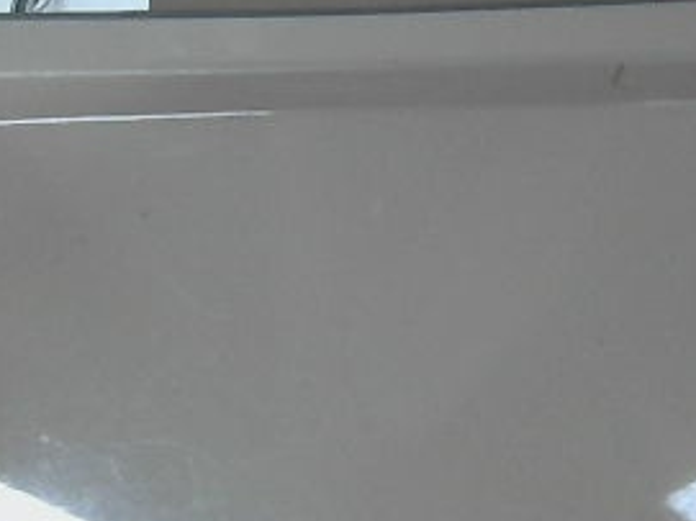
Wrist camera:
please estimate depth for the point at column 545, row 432 about 22 cm
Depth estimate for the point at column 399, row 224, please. about 23 cm
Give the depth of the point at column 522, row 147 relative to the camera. about 24 cm
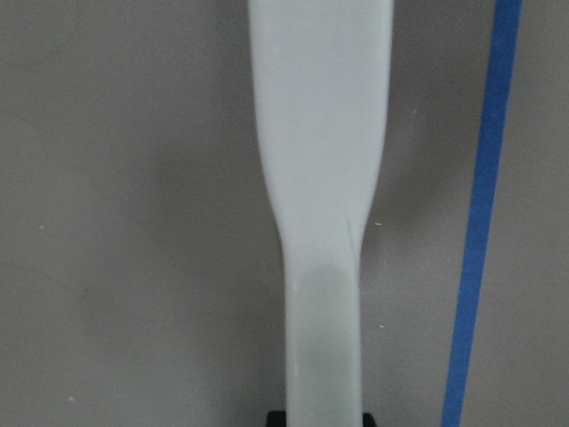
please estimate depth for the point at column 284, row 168 about 11 cm
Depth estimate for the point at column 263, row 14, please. about 10 cm
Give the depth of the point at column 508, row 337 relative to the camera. about 20 cm
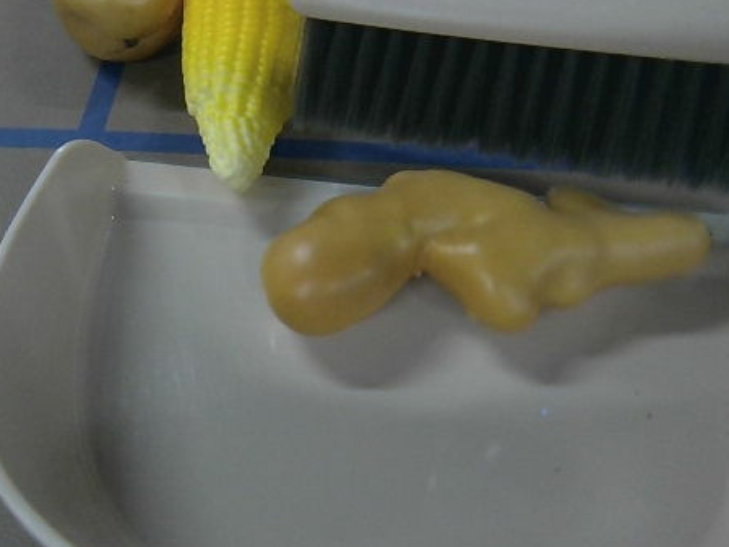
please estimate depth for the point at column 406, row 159 about 28 cm
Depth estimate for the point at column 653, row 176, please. about 22 cm
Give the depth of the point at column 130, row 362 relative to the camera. about 23 cm
